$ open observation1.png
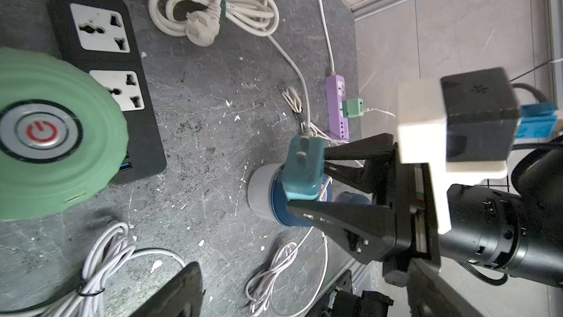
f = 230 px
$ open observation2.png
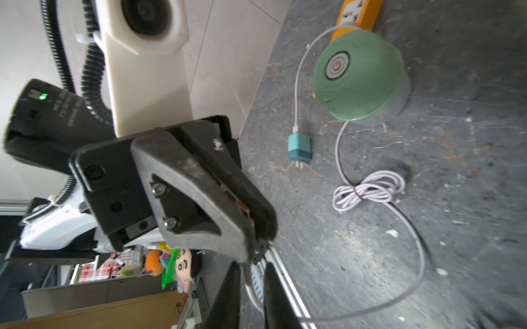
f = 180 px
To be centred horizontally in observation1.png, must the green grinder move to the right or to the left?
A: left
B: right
B
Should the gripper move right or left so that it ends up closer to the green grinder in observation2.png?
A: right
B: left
A
